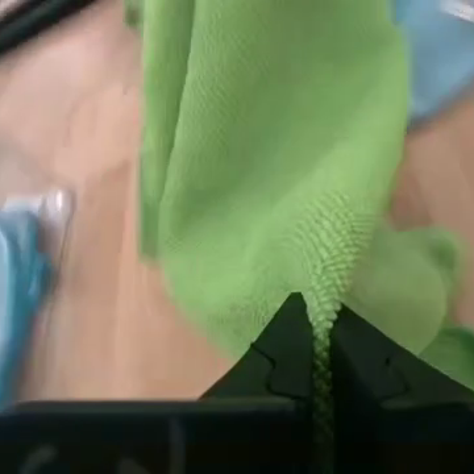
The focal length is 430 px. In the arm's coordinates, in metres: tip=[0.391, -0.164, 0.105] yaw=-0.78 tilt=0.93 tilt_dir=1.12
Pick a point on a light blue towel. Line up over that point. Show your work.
Light blue towel: at (458, 50)
Going straight down, the gripper lands at: (390, 388)
Error right in the picture ≈ 0.067 m
Error up in the picture ≈ 0.179 m
Picture right, in the arm's axes = (cos(yaw), sin(yaw)) = (cos(-0.78), sin(-0.78)) = (0.711, -0.703)
Picture up, in the arm's axes = (-sin(yaw), cos(yaw)) = (0.703, 0.711)
Move = error right · picture right + error up · picture up = 0.067 · (0.711, -0.703) + 0.179 · (0.703, 0.711) = (0.173, 0.080) m
Goal = tip + move = (0.391, -0.164) + (0.173, 0.080) = (0.564, -0.084) m
Distance to move = √(0.173² + 0.080²) = 0.191 m
Lined up to begin with (within 0.02 m)? 0.191 ≥ 0.02, so no
